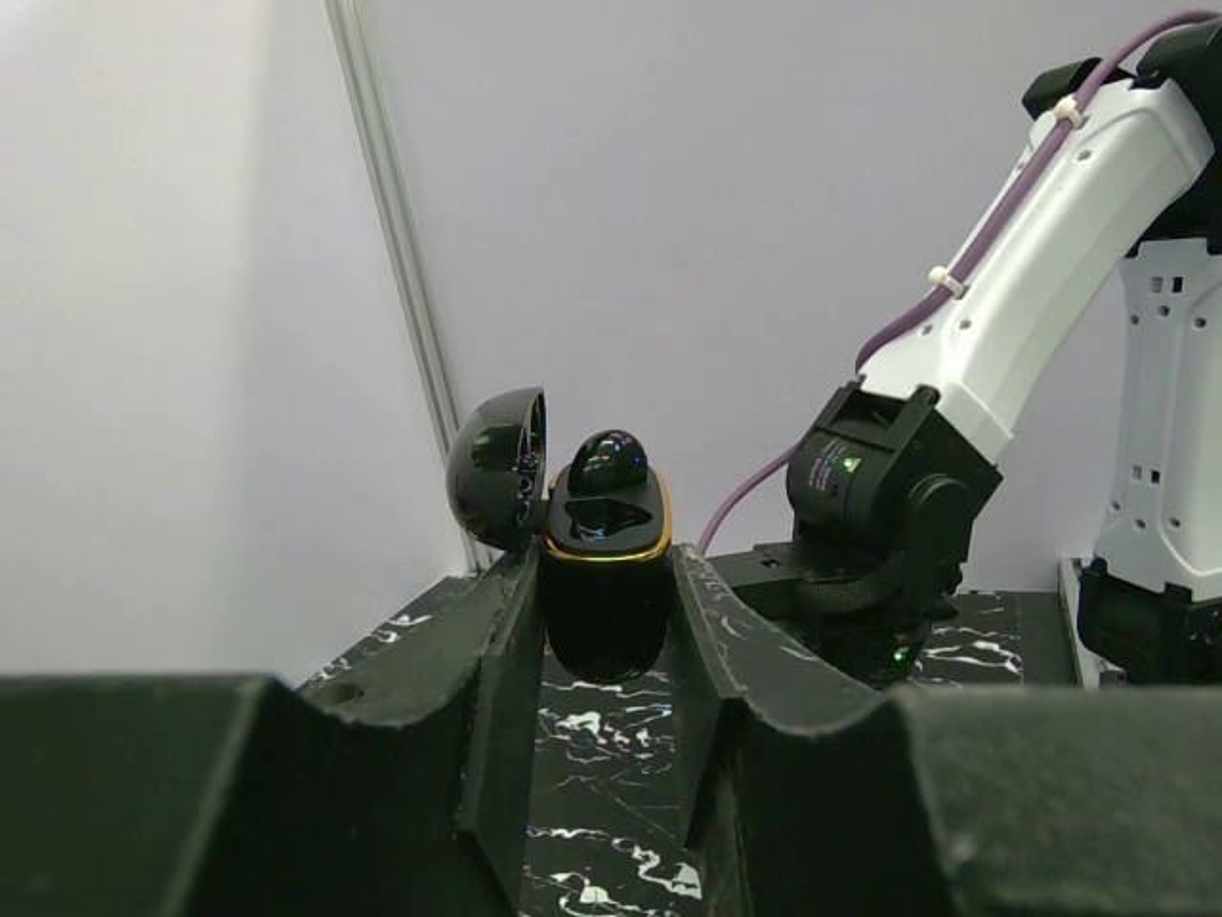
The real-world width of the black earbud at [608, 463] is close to 15 mm.
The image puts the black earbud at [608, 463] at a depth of 140 mm.
